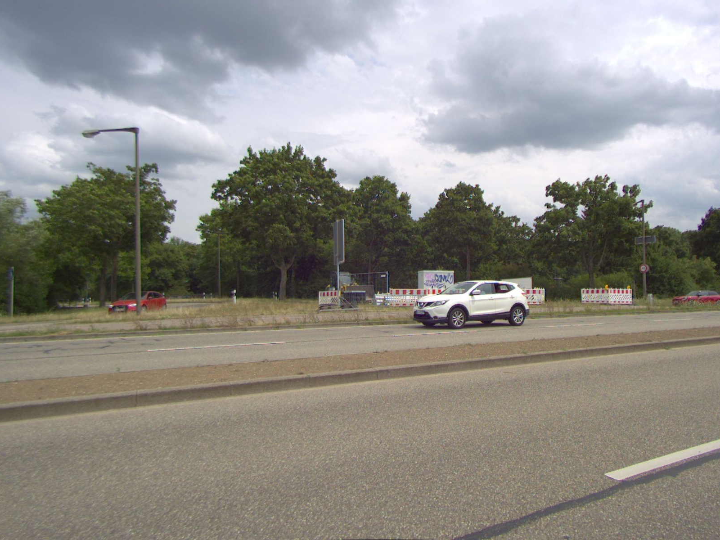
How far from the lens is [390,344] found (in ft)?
31.1

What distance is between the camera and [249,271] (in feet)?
227

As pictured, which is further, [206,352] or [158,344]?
[158,344]

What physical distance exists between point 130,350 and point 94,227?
21897 millimetres

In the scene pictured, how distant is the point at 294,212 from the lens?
128 feet

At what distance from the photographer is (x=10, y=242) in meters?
30.0

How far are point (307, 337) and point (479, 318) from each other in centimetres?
641

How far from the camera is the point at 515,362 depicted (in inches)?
289

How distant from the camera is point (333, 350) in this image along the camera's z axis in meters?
8.69

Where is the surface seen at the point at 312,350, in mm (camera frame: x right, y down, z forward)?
(-923, 1507, 8696)

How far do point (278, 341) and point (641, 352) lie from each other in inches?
301

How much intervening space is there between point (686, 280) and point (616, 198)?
1686 cm

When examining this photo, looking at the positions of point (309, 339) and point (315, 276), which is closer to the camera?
point (309, 339)

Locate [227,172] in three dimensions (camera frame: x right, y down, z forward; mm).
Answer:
(-11993, -8563, 41164)

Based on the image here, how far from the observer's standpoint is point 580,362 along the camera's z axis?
7.30m

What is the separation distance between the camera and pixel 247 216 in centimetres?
3868

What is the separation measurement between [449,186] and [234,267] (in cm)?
3663

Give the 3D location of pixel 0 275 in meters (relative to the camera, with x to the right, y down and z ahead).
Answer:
(-22.49, 0.31, 29.04)

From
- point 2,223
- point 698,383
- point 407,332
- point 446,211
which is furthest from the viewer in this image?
point 446,211

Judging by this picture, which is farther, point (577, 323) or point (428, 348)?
point (577, 323)

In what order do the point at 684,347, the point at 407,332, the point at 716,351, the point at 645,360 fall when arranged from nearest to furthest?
the point at 645,360, the point at 716,351, the point at 684,347, the point at 407,332

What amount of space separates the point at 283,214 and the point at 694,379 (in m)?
40.4

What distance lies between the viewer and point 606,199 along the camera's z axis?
3836cm
